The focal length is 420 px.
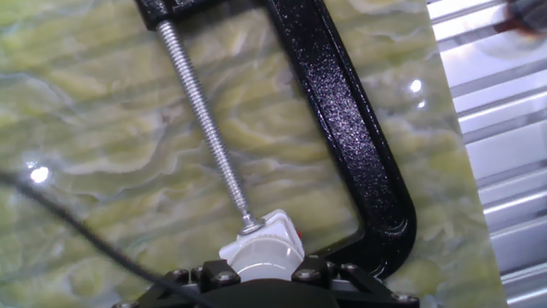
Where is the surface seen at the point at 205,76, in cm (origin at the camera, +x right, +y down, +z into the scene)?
(-5.6, -6.4, 34.3)

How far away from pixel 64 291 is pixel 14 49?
0.670 ft

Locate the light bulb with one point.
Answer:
[263,264]

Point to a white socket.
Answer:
(277,230)

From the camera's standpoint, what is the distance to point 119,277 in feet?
1.152

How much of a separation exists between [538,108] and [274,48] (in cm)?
22.3

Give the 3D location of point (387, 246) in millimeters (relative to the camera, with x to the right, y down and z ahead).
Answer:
(91, 74, 336)

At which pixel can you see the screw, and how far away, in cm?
(207, 125), 32.5 cm

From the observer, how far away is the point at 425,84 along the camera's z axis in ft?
1.124

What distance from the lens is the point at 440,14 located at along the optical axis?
0.341 meters

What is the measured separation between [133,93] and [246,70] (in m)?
0.095

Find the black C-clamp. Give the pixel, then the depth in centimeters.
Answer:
(346,125), 33.2 centimeters

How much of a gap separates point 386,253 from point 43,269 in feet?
0.926

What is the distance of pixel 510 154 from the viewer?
0.347 metres

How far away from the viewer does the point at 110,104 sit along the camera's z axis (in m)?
0.344

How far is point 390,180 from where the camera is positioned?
13.15 inches

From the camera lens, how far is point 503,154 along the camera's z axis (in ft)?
1.139

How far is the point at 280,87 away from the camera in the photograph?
343 mm
